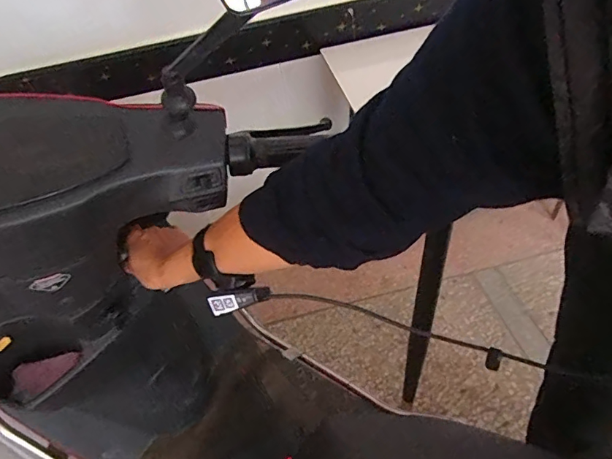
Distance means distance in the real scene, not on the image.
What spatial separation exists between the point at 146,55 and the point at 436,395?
1132 millimetres

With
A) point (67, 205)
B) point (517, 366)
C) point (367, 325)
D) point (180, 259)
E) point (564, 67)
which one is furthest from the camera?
point (367, 325)

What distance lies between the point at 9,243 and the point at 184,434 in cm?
65.5

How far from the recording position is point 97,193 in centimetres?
44.9

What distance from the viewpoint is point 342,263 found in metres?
0.43

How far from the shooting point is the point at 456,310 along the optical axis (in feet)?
4.73

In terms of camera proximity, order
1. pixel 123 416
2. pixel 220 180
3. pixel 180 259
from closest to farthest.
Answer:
1. pixel 220 180
2. pixel 180 259
3. pixel 123 416

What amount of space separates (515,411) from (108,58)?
1.32m

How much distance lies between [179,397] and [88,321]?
43.5cm

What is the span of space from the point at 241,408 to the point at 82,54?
969 mm

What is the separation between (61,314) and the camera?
564 millimetres

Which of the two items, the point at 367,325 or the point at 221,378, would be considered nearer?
the point at 221,378

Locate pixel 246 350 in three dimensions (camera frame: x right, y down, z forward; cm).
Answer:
(-13.4, 27.2, 106.0)

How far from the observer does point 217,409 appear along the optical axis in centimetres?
98.7

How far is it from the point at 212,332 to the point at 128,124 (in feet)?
2.14

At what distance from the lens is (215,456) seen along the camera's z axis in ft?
3.01

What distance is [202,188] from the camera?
496 mm

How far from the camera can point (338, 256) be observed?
422 millimetres

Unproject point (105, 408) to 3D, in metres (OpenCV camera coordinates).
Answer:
(-0.388, 0.347, 0.913)

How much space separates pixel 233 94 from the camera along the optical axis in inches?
46.32

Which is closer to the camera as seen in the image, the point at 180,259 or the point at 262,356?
the point at 180,259

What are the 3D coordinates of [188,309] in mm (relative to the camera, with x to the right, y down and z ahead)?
(-256, 174, 1024)

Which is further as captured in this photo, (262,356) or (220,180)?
(262,356)
